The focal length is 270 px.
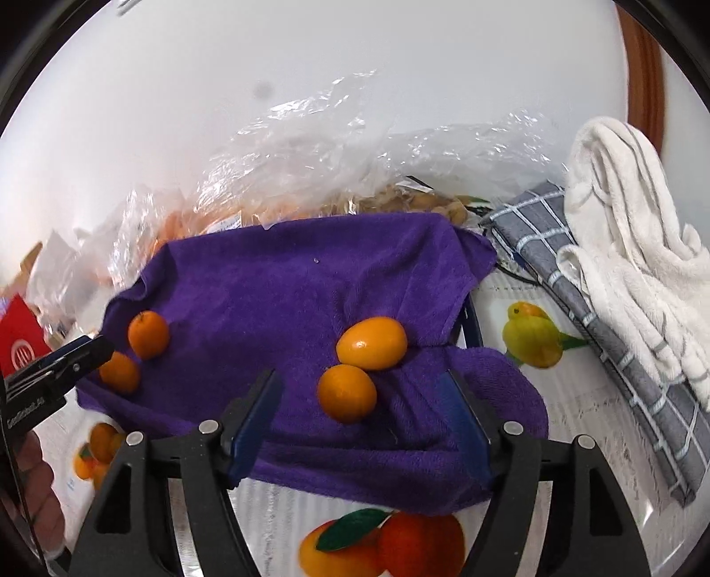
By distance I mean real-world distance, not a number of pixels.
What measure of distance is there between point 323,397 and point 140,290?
243 mm

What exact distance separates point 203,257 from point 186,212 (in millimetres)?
90

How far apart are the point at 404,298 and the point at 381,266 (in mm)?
35

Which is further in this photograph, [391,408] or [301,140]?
[301,140]

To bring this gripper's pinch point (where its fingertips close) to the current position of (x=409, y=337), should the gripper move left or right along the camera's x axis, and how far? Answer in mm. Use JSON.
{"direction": "right", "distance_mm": 30}

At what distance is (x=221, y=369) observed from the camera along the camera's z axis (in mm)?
178

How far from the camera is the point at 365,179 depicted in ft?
0.81

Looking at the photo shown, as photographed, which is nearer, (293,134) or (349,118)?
(349,118)

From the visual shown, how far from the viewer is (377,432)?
13.8cm

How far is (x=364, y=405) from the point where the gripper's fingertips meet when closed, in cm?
1.5

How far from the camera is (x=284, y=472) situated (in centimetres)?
10.6

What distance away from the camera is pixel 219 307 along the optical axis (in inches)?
8.90

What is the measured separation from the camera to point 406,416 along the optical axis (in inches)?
5.51

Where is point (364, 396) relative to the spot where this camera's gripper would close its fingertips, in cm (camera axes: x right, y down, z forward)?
(0.1, 1.0, 0.1)

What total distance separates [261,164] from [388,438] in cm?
31.9

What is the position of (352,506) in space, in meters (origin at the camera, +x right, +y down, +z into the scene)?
(-0.005, 0.105, 0.112)

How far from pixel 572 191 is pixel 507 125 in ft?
0.32

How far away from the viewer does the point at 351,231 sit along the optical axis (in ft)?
0.80

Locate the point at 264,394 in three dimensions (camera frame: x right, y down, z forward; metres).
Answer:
(-0.035, 0.033, 0.090)

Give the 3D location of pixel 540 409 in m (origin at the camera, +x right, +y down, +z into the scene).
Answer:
(0.089, 0.053, 0.106)

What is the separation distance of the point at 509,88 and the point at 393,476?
0.42 metres

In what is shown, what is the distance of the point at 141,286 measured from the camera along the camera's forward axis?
228 millimetres

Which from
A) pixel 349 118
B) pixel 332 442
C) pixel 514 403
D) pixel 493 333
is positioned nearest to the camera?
pixel 514 403

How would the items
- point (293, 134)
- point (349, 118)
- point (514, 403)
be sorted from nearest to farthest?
point (514, 403) < point (349, 118) < point (293, 134)

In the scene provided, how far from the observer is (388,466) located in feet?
0.32

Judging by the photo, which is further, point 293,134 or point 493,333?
point 293,134

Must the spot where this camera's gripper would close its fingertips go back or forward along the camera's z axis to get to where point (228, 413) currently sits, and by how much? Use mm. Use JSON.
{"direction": "back", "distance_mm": 52}
